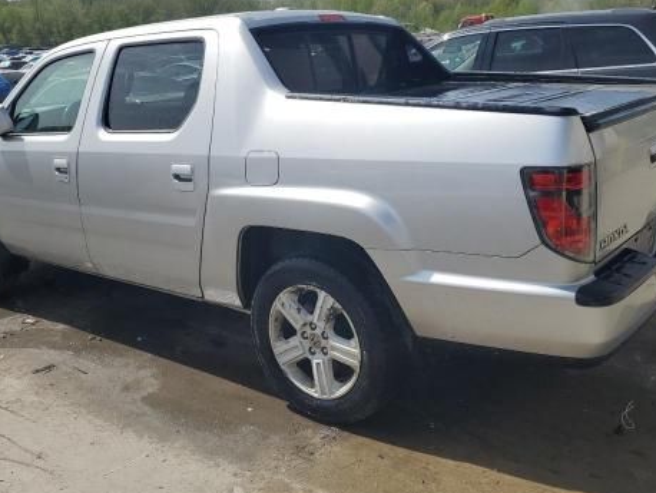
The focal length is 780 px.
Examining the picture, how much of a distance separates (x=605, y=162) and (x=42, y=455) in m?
2.70

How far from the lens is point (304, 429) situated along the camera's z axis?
3.67 meters

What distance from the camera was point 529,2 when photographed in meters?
62.7

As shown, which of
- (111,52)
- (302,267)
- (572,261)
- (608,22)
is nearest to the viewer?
(572,261)

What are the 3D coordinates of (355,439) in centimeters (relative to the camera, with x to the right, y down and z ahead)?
(13, 87, 357)

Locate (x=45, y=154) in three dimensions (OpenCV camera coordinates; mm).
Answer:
(-1683, -549, 4589)

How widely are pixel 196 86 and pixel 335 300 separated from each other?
131 centimetres

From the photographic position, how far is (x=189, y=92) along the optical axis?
12.7 feet

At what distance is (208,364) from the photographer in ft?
14.6

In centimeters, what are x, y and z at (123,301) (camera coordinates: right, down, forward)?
(-146, 39, 558)

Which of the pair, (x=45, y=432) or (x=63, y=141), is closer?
(x=45, y=432)

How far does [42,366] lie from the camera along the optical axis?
14.9 ft

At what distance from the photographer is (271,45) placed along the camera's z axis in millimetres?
3797

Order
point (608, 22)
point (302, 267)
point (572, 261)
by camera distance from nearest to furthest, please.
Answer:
point (572, 261)
point (302, 267)
point (608, 22)

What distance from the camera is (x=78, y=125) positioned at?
4410mm

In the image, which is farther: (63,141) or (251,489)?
(63,141)

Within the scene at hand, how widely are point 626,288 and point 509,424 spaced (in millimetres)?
1009

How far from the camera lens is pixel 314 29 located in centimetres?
408

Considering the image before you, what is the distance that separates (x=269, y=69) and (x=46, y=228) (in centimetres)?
198

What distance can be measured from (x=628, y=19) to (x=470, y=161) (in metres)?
4.51

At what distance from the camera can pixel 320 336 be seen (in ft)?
11.7

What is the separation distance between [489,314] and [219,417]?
1.50 meters

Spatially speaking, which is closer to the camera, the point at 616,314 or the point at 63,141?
the point at 616,314
